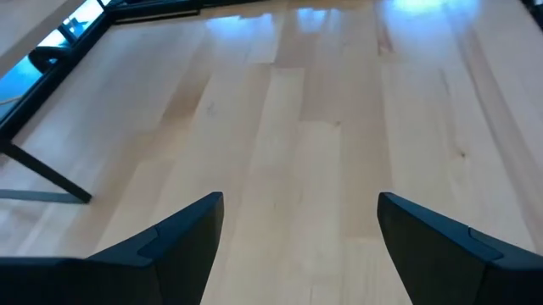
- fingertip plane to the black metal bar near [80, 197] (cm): 16
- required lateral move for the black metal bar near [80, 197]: left
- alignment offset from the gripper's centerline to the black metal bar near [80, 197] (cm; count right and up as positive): [-22, -9]
